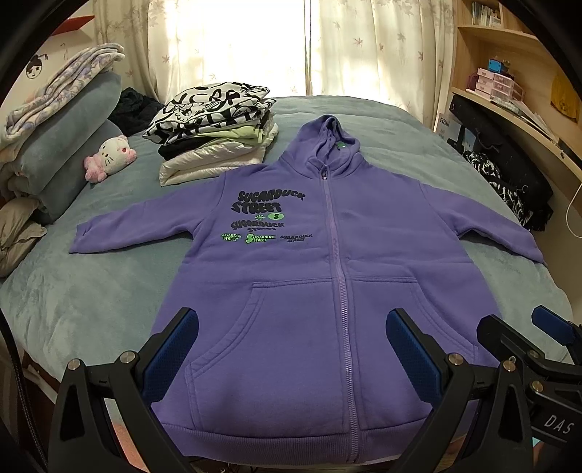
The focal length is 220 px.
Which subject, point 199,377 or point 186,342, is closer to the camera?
point 186,342

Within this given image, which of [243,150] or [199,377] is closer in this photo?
[199,377]

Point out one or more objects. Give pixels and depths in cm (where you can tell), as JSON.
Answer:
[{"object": "plush toy", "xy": [109, 156], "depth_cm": 56.6}, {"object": "purple zip hoodie", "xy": [291, 290], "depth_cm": 27.4}, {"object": "grey-blue bed", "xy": [90, 301]}]

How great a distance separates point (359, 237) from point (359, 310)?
0.140 metres

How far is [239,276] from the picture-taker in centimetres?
29.7

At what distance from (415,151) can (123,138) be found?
106.3 centimetres

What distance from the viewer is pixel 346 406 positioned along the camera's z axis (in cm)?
16.5

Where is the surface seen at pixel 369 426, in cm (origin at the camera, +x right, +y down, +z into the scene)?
(7.3, 16.4, 14.7)

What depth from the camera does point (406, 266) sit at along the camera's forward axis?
29.9cm

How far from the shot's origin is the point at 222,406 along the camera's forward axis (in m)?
0.169

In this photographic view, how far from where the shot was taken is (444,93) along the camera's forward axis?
0.881 metres

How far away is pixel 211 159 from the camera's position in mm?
486

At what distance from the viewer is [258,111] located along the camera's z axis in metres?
0.456

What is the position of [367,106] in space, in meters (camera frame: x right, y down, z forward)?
(0.396, -0.718, 0.935)

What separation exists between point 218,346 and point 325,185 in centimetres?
36.9

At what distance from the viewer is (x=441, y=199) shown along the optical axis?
420mm

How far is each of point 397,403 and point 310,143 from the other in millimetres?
600

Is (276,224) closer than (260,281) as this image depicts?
No
